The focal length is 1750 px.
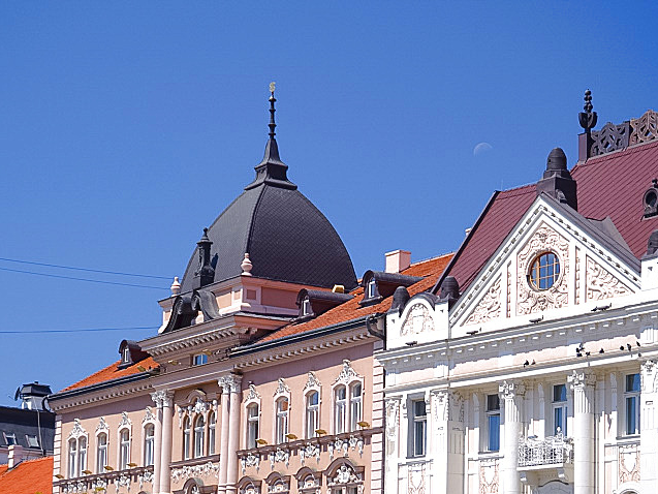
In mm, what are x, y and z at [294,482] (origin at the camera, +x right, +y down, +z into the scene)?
(-1148, 7915, 58924)

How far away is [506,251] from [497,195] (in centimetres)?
620

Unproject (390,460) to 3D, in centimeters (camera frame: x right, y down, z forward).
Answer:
(191, 658, 5405)

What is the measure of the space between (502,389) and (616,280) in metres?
5.14

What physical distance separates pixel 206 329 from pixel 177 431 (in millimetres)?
4630

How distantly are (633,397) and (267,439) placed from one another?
17.2 metres

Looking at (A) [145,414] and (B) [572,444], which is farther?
(A) [145,414]

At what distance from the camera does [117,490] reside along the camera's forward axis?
225ft

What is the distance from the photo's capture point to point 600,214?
51.2 metres

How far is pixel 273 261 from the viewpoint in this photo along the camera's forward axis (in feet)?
215

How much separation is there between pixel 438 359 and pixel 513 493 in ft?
17.1

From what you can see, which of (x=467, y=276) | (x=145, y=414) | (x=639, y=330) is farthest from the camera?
(x=145, y=414)

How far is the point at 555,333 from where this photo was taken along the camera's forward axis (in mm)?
48652

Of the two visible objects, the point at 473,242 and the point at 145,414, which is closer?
the point at 473,242

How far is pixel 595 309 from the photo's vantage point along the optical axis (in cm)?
4755

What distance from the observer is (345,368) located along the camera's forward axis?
57.0 metres

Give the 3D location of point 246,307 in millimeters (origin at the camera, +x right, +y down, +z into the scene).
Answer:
(-3003, 2196, 63599)

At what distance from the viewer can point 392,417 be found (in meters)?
54.2

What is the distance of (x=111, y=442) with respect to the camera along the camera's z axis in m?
70.1

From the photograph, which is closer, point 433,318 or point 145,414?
point 433,318

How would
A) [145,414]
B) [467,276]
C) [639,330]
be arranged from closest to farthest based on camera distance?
[639,330]
[467,276]
[145,414]

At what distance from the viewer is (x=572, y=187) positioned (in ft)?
167

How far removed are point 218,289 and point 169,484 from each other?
7.48m
